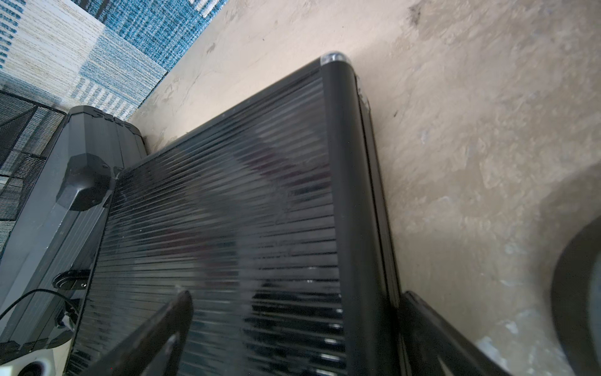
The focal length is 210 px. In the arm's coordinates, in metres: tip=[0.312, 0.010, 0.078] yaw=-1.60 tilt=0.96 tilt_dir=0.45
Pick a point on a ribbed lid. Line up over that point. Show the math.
Ribbed lid: pixel (227, 227)
Going straight down, the gripper lands at: (311, 303)
Gap right in the picture ≈ -0.068 m
Gap up in the picture ≈ 0.040 m
Picture right, in the arm's axes = (cos(yaw), sin(yaw)) = (cos(-1.60), sin(-1.60)) = (-0.029, -1.000)
Picture up, in the arm's axes = (-sin(yaw), cos(yaw)) = (1.000, -0.029)
Move = gap right · picture right + gap up · picture up = -0.068 · (-0.029, -1.000) + 0.040 · (1.000, -0.029) = (0.042, 0.067) m
New position = tip + move = (0.312, 0.010) + (0.042, 0.067) = (0.354, 0.077) m
Distance to move = √(0.042² + 0.067²) = 0.079 m
Already lined up (within 0.02 m)? 0.079 ≥ 0.02, so no
